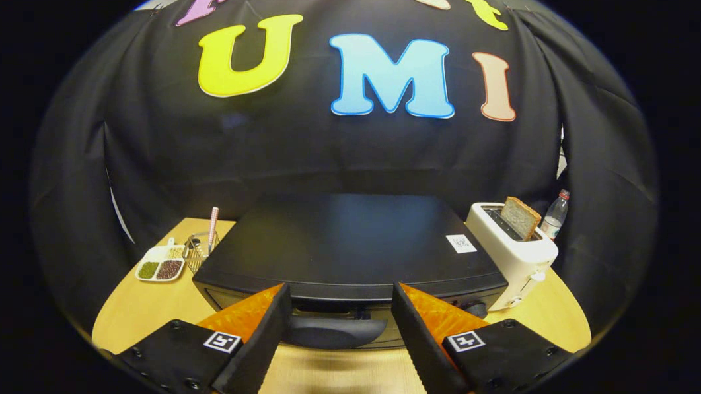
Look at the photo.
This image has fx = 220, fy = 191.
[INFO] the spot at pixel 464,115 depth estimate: 58.8 cm
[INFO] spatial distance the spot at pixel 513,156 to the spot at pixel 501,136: 11.5 cm
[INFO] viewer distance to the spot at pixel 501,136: 62.6 cm
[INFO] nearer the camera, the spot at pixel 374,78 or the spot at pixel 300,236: the spot at pixel 300,236
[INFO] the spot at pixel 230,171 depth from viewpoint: 55.8 cm
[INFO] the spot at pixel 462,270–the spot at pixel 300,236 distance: 18.4 cm
